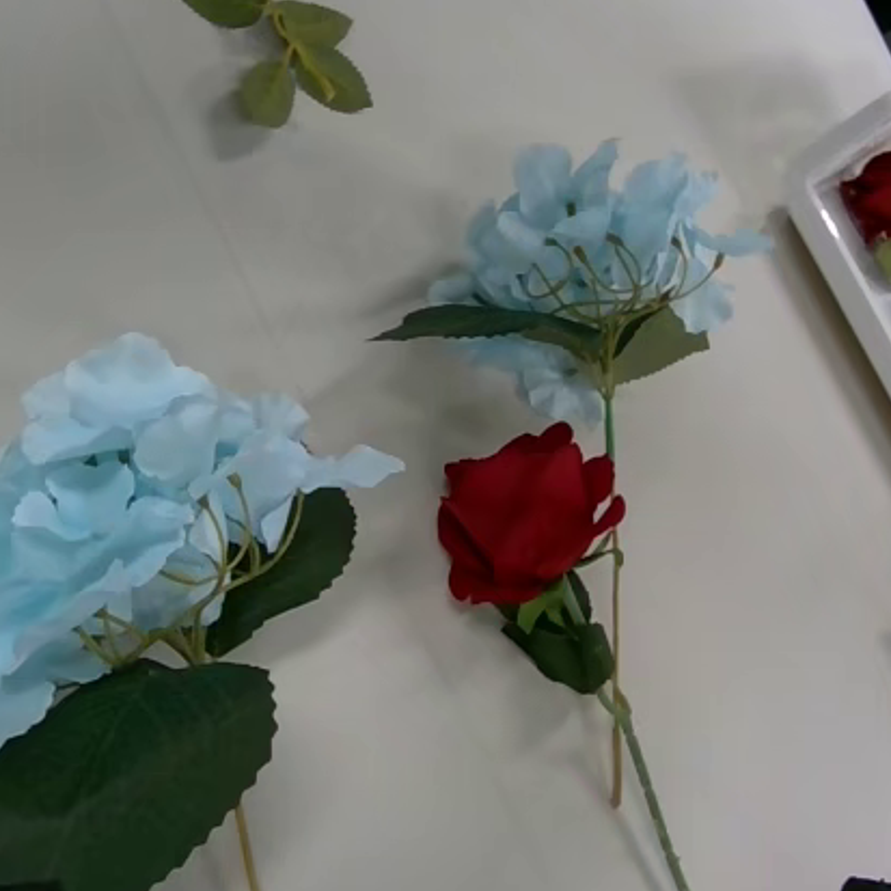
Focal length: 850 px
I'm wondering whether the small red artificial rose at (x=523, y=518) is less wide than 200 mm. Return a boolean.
True
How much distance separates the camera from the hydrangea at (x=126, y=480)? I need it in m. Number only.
0.247
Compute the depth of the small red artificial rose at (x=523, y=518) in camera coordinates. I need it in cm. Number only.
36.1
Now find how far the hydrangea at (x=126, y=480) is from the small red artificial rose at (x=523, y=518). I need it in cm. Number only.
17.0
